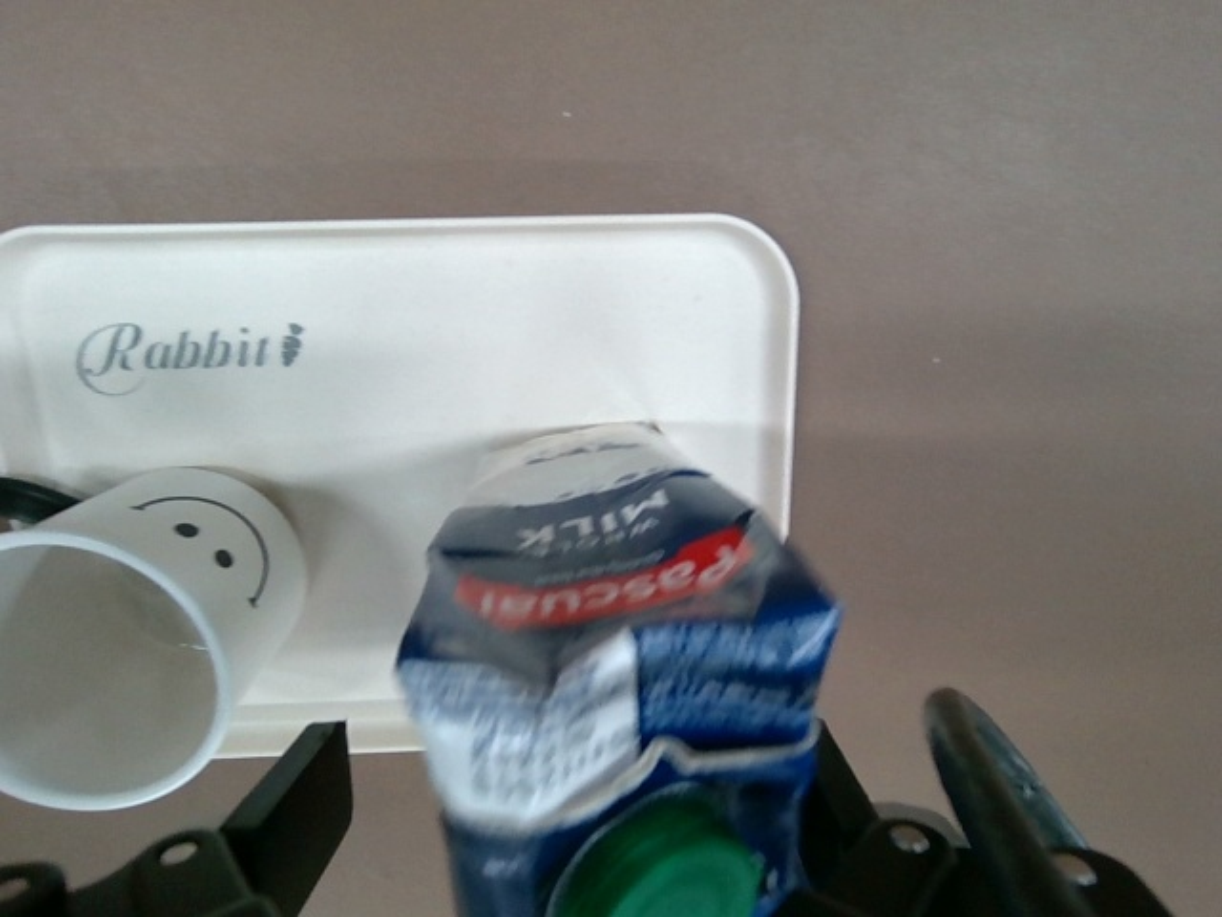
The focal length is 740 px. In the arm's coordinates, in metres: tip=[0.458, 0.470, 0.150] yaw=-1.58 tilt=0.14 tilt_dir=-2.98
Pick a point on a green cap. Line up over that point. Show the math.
Green cap: pixel (669, 860)
Going straight down, the gripper lands at: (576, 516)
Offset right in the picture: about 0.017 m
Offset up in the picture: about 0.019 m (measured in the arm's xy plane; from this camera angle, the point appears below the landing spot)
Picture right, in the arm's axes = (cos(yaw), sin(yaw)) = (cos(-1.58), sin(-1.58)) = (-0.009, -1.000)
Picture up, in the arm's axes = (-sin(yaw), cos(yaw)) = (1.000, -0.009)
Move = offset right * picture right + offset up * picture up = 0.017 * (-0.009, -1.000) + 0.019 * (1.000, -0.009) = (0.019, -0.017) m
Target = tip + move = (0.458, 0.470) + (0.019, -0.017) = (0.477, 0.453) m
Length of the move = sqrt(0.019^2 + (-0.017)^2) = 0.025 m
Already lined up (within 0.02 m)? 0.025 >= 0.02, so no
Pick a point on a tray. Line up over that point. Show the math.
Tray: pixel (346, 363)
Going straight down, the gripper lands at: (576, 516)
Offset right in the picture: about -0.087 m
Offset up in the picture: about 0.064 m
Picture right, in the arm's axes = (cos(yaw), sin(yaw)) = (cos(-1.58), sin(-1.58)) = (-0.009, -1.000)
Picture up, in the arm's axes = (-sin(yaw), cos(yaw)) = (1.000, -0.009)
Move = offset right * picture right + offset up * picture up = -0.087 * (-0.009, -1.000) + 0.064 * (1.000, -0.009) = (0.065, 0.086) m
Target = tip + move = (0.458, 0.470) + (0.065, 0.086) = (0.523, 0.556) m
Length of the move = sqrt(0.065^2 + 0.086^2) = 0.108 m
Already lined up (within 0.02 m)? 0.108 >= 0.02, so no
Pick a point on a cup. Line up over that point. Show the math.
Cup: pixel (149, 639)
Going straight down, the gripper lands at: (576, 516)
Offset right in the picture: about -0.168 m
Offset up in the picture: about -0.040 m
Picture right, in the arm's axes = (cos(yaw), sin(yaw)) = (cos(-1.58), sin(-1.58)) = (-0.009, -1.000)
Picture up, in the arm's axes = (-sin(yaw), cos(yaw)) = (1.000, -0.009)
Move = offset right * picture right + offset up * picture up = -0.168 * (-0.009, -1.000) + (-0.040) * (1.000, -0.009) = (-0.038, 0.168) m
Target = tip + move = (0.458, 0.470) + (-0.038, 0.168) = (0.420, 0.638) m
Length of the move = sqrt((-0.038)^2 + 0.168^2) = 0.172 m
Already lined up (within 0.02 m)? 0.172 >= 0.02, so no
